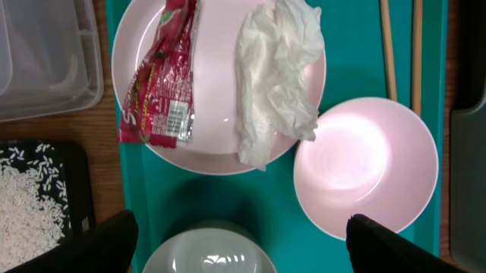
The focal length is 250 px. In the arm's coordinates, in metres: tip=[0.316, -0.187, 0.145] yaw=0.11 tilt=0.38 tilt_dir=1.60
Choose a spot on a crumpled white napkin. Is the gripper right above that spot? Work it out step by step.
Crumpled white napkin: at (277, 76)
Where the gripper would land: (237, 163)
Error right in the picture: about 0.031 m
Error up in the picture: about 0.074 m
Picture right, in the arm's axes = (cos(yaw), sin(yaw)) = (cos(0.11), sin(0.11)) = (0.994, 0.110)
Picture up, in the arm's axes = (-sin(yaw), cos(yaw)) = (-0.110, 0.994)
Move = error right * picture right + error up * picture up = 0.031 * (0.994, 0.110) + 0.074 * (-0.110, 0.994) = (0.023, 0.077) m
Target = tip + move = (0.316, -0.187) + (0.023, 0.077) = (0.339, -0.110) m
Distance to move = sqrt(0.023^2 + 0.077^2) = 0.080 m
Lined up (within 0.02 m)? 0.080 >= 0.02, so no
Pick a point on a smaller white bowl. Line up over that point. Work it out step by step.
Smaller white bowl: at (364, 162)
Where the gripper would land: (237, 163)
Error right in the picture: about 0.123 m
Error up in the picture: about -0.001 m
Picture right, in the arm's axes = (cos(yaw), sin(yaw)) = (cos(0.11), sin(0.11)) = (0.994, 0.110)
Picture up, in the arm's axes = (-sin(yaw), cos(yaw)) = (-0.110, 0.994)
Move = error right * picture right + error up * picture up = 0.123 * (0.994, 0.110) + (-0.001) * (-0.110, 0.994) = (0.122, 0.013) m
Target = tip + move = (0.316, -0.187) + (0.122, 0.013) = (0.438, -0.174) m
Distance to move = sqrt(0.122^2 + 0.013^2) = 0.123 m
Already lined up (within 0.02 m)? 0.123 >= 0.02, so no
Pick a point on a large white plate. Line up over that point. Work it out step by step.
Large white plate: at (221, 129)
Where the gripper would land: (237, 163)
Error right in the picture: about -0.016 m
Error up in the picture: about 0.030 m
Picture right, in the arm's axes = (cos(yaw), sin(yaw)) = (cos(0.11), sin(0.11)) = (0.994, 0.110)
Picture up, in the arm's axes = (-sin(yaw), cos(yaw)) = (-0.110, 0.994)
Move = error right * picture right + error up * picture up = -0.016 * (0.994, 0.110) + 0.030 * (-0.110, 0.994) = (-0.019, 0.028) m
Target = tip + move = (0.316, -0.187) + (-0.019, 0.028) = (0.297, -0.159) m
Distance to move = sqrt((-0.019)^2 + 0.028^2) = 0.034 m
Already lined up (within 0.02 m)? 0.034 >= 0.02, so no
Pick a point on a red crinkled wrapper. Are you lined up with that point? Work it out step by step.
Red crinkled wrapper: at (161, 84)
Where the gripper would land: (237, 163)
Error right in the picture: about -0.069 m
Error up in the picture: about 0.070 m
Picture right, in the arm's axes = (cos(yaw), sin(yaw)) = (cos(0.11), sin(0.11)) = (0.994, 0.110)
Picture up, in the arm's axes = (-sin(yaw), cos(yaw)) = (-0.110, 0.994)
Move = error right * picture right + error up * picture up = -0.069 * (0.994, 0.110) + 0.070 * (-0.110, 0.994) = (-0.076, 0.062) m
Target = tip + move = (0.316, -0.187) + (-0.076, 0.062) = (0.240, -0.125) m
Distance to move = sqrt((-0.076)^2 + 0.062^2) = 0.098 m
Lined up (within 0.02 m)? 0.098 >= 0.02, so no
